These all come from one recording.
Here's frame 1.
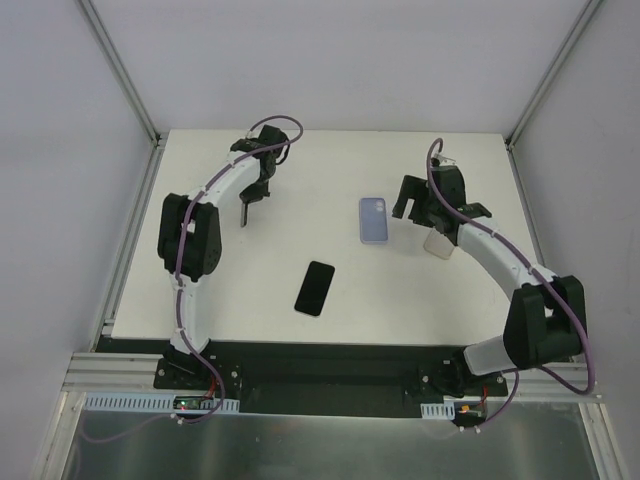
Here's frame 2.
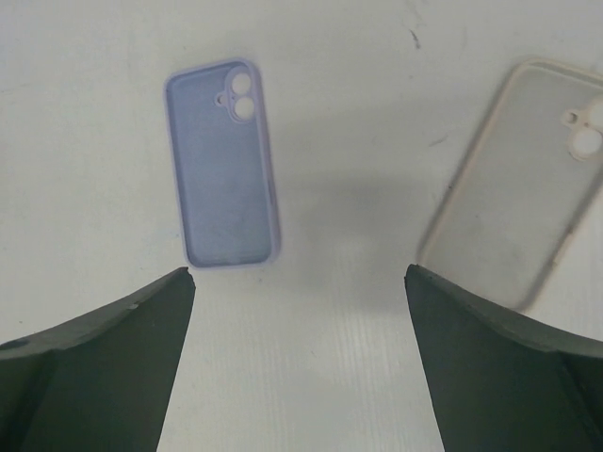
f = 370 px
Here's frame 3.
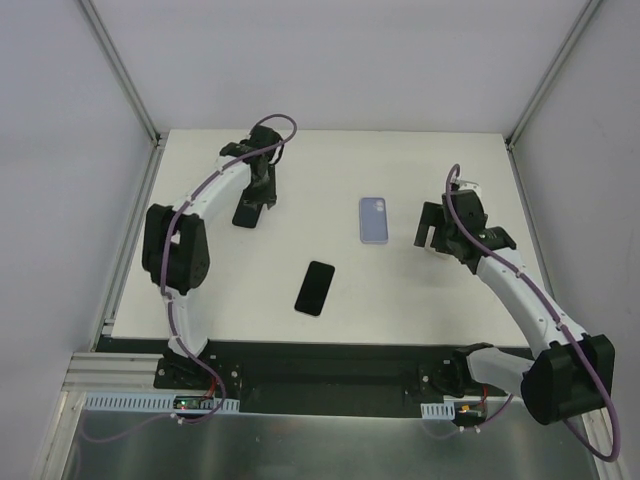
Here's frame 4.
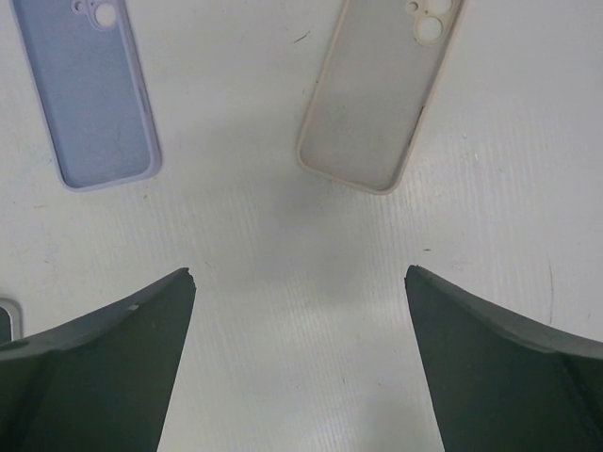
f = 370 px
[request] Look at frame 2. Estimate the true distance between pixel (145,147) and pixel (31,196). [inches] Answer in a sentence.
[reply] They're about 5.0 inches apart.
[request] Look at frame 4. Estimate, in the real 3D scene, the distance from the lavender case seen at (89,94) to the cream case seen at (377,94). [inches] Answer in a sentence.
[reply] My estimate is 8.1 inches.
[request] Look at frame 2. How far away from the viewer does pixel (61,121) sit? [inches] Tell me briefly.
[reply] 12.2 inches.
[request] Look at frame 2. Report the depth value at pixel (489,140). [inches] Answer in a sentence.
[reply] The depth is 9.1 inches.
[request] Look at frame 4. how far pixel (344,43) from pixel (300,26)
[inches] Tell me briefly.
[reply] Around 1.3 inches.
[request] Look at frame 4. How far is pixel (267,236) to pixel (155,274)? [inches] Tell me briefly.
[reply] Roughly 3.6 inches.
